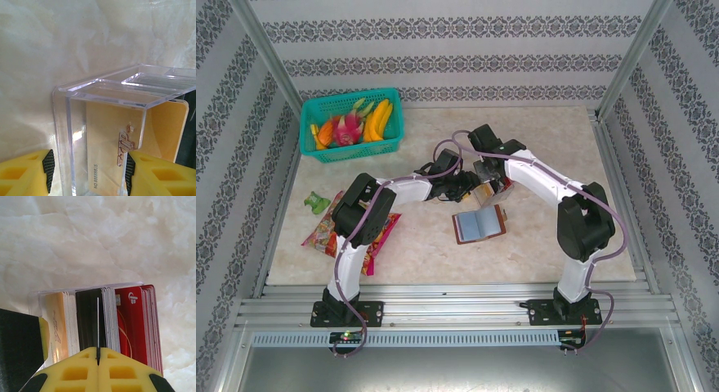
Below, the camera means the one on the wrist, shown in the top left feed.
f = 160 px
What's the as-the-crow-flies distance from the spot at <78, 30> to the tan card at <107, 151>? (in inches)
Straight line: 3.0 inches.
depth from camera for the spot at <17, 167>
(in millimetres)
It's roughly 68 millimetres from the lens.
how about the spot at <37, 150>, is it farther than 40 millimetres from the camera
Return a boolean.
True
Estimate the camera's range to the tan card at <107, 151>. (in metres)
The tan card at <107, 151> sits about 0.104 metres away.
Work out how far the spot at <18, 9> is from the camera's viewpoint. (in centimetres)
It's roughly 6.4 centimetres from the lens.
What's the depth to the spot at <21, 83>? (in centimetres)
I'd say 7.3 centimetres.
